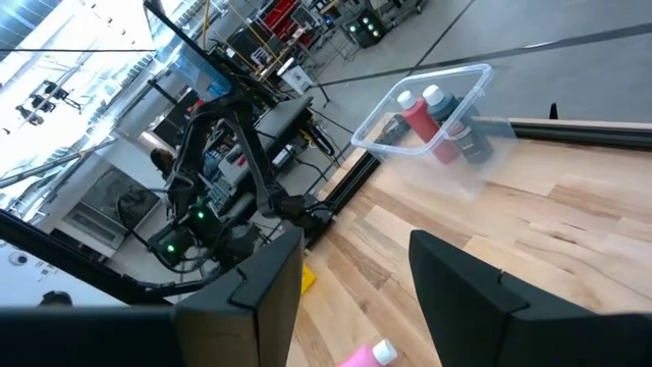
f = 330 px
From this vantage point, how far off is point (x=220, y=267)? Answer: Around 67 centimeters
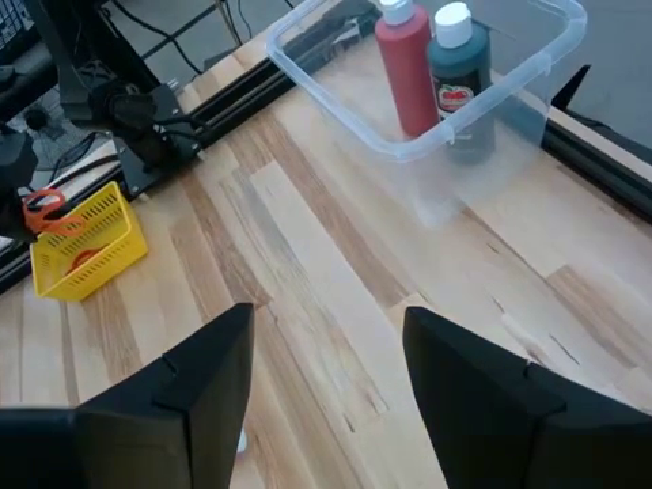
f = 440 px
From this vantage point, how far off is point (x=276, y=376)? Answer: Around 43 centimeters
